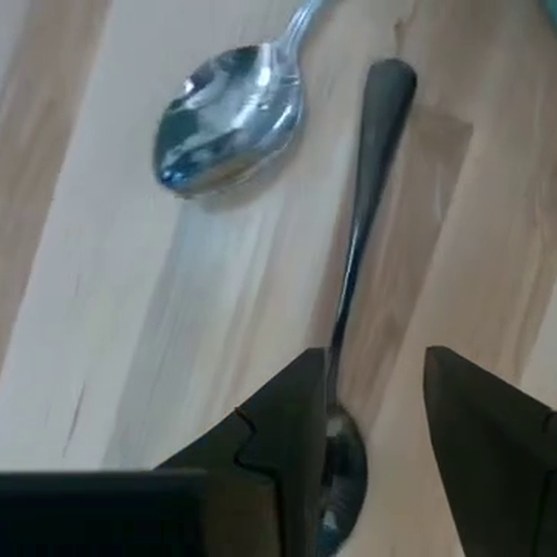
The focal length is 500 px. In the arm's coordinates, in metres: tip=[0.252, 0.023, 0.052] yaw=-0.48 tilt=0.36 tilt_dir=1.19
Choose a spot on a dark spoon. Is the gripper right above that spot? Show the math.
Dark spoon: pixel (356, 265)
Going straight down, the gripper lands at: (373, 340)
Error right in the picture: about -0.006 m
Error up in the picture: about 0.026 m
Picture right, in the arm's axes = (cos(yaw), sin(yaw)) = (cos(-0.48), sin(-0.48)) = (0.887, -0.462)
Picture up, in the arm's axes = (-sin(yaw), cos(yaw)) = (0.462, 0.887)
Move = error right * picture right + error up * picture up = -0.006 * (0.887, -0.462) + 0.026 * (0.462, 0.887) = (0.007, 0.026) m
Goal = tip + move = (0.252, 0.023) + (0.007, 0.026) = (0.259, 0.049) m
Distance to move = sqrt(0.007^2 + 0.026^2) = 0.027 m
Lined up (within 0.02 m)? 0.027 >= 0.02, so no
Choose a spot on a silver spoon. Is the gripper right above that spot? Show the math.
Silver spoon: pixel (225, 115)
Going straight down, the gripper lands at: (373, 340)
Error right in the picture: about -0.045 m
Error up in the picture: about 0.072 m
Picture right, in the arm's axes = (cos(yaw), sin(yaw)) = (cos(-0.48), sin(-0.48)) = (0.887, -0.462)
Picture up, in the arm's axes = (-sin(yaw), cos(yaw)) = (0.462, 0.887)
Move = error right * picture right + error up * picture up = -0.045 * (0.887, -0.462) + 0.072 * (0.462, 0.887) = (-0.007, 0.085) m
Goal = tip + move = (0.252, 0.023) + (-0.007, 0.085) = (0.245, 0.108) m
Distance to move = sqrt((-0.007)^2 + 0.085^2) = 0.085 m
Lined up (within 0.02 m)? 0.085 >= 0.02, so no
